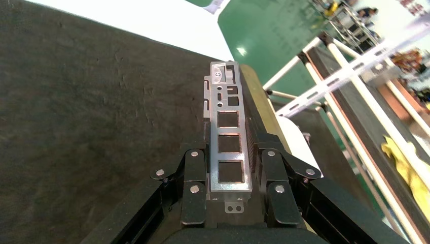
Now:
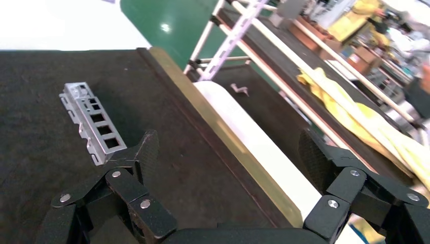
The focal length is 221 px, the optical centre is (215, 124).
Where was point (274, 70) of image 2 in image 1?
[354, 129]
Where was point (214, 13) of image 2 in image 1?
[304, 50]
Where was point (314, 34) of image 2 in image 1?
[409, 103]
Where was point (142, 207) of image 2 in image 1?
on the gripper
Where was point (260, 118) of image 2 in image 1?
hidden
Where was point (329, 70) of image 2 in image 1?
[418, 149]
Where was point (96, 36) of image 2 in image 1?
[189, 39]
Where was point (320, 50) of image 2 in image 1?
[411, 121]
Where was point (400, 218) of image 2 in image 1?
on the gripper
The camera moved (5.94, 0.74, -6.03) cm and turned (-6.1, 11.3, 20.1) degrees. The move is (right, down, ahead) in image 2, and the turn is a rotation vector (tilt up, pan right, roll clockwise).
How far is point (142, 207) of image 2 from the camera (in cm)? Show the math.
Match in image 1: it moves with the camera, so can't triangulate
Estimated depth ≈ 8.4 cm
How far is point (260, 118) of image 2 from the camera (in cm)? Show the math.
Match in image 1: hidden, so can't triangulate
Estimated depth ≈ 134.6 cm
